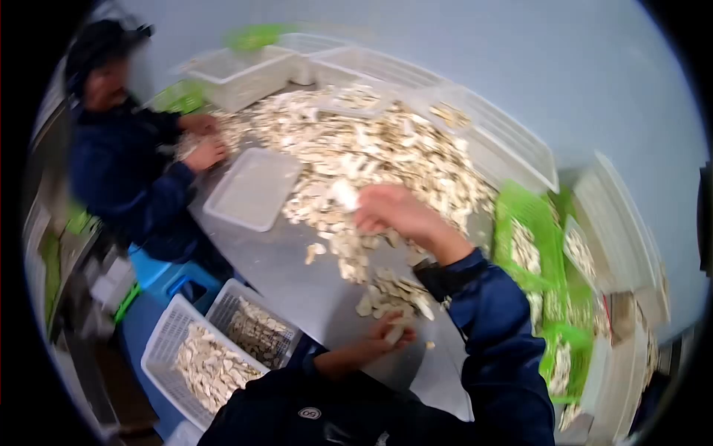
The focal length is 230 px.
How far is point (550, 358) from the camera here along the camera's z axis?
34.9cm

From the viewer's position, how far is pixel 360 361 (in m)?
0.33

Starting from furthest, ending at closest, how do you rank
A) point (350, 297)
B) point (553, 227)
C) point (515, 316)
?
point (553, 227) → point (350, 297) → point (515, 316)

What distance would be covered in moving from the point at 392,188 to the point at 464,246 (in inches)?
4.81

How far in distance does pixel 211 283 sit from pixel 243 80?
3.295 feet

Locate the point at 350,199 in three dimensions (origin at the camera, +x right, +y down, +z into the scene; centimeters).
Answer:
(-2.5, -2.8, 30.0)

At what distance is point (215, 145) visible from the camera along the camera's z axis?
58.3 centimetres

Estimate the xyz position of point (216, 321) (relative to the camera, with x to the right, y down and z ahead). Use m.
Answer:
(-0.701, 0.464, 0.798)

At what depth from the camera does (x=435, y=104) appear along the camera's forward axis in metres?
0.63

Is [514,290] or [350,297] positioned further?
[350,297]

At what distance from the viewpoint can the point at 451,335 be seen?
0.45m

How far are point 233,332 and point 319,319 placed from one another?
756 millimetres

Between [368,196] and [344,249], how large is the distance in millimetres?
244

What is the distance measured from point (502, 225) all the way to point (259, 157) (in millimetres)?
765

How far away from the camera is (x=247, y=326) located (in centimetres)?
88.1

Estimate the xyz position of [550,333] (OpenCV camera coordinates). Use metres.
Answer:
(0.495, 0.308, 0.410)

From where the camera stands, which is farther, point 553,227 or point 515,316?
point 553,227

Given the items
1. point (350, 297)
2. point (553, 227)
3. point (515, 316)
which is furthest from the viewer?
point (553, 227)

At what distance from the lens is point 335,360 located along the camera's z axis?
319mm

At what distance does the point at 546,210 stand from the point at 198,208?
108.7 cm

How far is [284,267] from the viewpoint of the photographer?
1.567 ft

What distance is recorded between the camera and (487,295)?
25.4cm

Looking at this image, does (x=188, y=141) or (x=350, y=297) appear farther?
(x=188, y=141)
